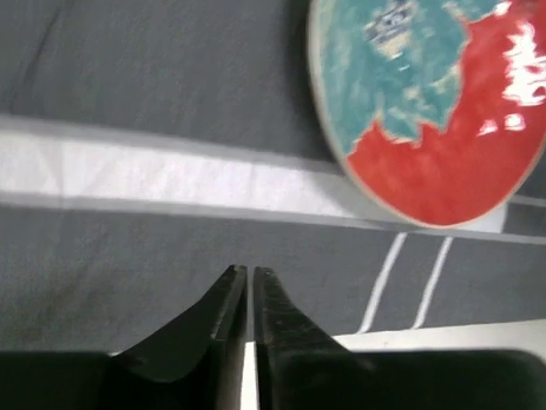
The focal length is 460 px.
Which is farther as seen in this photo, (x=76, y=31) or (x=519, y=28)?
(x=519, y=28)

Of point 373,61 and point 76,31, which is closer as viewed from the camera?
point 76,31

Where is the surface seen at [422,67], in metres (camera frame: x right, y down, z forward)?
(0.093, -0.086, 0.292)

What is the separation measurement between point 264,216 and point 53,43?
0.434 ft

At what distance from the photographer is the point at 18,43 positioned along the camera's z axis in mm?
191

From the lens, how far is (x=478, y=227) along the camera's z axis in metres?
0.347

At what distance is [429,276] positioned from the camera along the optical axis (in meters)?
0.326

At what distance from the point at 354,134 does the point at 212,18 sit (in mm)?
98

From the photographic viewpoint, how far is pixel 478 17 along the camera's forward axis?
308mm

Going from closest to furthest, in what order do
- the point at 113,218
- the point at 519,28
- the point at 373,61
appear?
the point at 113,218
the point at 373,61
the point at 519,28

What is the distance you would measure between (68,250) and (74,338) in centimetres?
4.3

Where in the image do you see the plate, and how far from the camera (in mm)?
(440, 65), 299 mm

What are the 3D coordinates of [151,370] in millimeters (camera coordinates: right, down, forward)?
(-18, 25, 67)

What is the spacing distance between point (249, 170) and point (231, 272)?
0.402 ft

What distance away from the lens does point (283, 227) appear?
26.6 cm

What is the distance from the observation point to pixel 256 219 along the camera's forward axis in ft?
0.843

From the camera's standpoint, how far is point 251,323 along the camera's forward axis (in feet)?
0.840

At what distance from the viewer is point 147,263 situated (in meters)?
0.231
